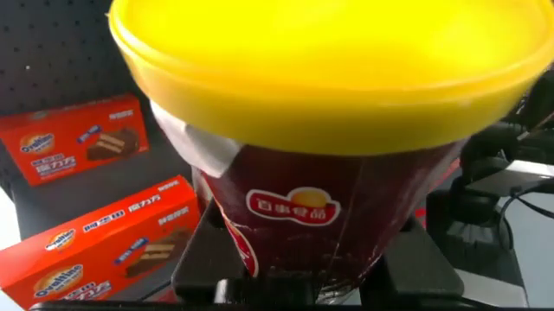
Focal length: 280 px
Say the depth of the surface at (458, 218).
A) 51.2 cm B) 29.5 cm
A

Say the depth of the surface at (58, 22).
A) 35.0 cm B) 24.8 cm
A

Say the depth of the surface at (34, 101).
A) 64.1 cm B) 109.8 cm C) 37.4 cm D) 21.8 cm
C

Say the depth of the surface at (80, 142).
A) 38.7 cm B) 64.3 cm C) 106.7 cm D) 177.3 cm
A

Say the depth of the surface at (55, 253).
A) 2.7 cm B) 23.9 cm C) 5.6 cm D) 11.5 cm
B

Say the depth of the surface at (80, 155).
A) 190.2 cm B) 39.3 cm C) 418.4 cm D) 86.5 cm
B

